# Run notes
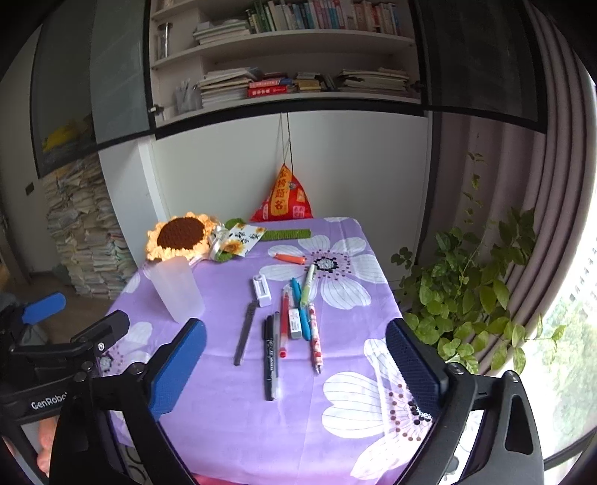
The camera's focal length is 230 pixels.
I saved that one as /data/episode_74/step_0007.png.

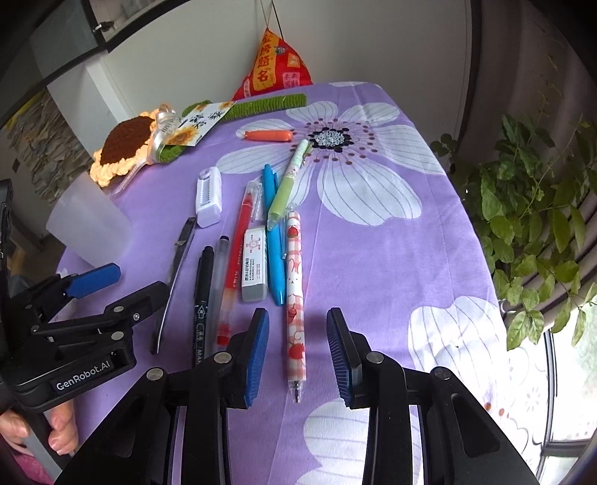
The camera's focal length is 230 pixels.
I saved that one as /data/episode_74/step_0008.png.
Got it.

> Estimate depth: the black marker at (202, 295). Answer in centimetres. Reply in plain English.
The black marker at (202, 295) is at a depth of 15.0 cm.
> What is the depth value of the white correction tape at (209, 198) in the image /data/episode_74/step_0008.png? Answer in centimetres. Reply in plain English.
From the lens, the white correction tape at (209, 198) in the image /data/episode_74/step_0008.png is about 19.5 cm away.
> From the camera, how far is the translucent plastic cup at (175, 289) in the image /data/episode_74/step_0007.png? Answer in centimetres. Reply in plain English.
The distance from the camera to the translucent plastic cup at (175, 289) in the image /data/episode_74/step_0007.png is 32.0 cm.
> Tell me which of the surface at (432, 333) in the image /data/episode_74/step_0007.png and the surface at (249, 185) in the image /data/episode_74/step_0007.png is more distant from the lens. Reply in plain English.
Between the surface at (249, 185) in the image /data/episode_74/step_0007.png and the surface at (432, 333) in the image /data/episode_74/step_0007.png, the one that lies farther from the camera is the surface at (249, 185) in the image /data/episode_74/step_0007.png.
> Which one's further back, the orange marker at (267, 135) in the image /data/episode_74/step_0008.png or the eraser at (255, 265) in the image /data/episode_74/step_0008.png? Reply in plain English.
Comparing the orange marker at (267, 135) in the image /data/episode_74/step_0008.png with the eraser at (255, 265) in the image /data/episode_74/step_0008.png, the object at greater depth is the orange marker.
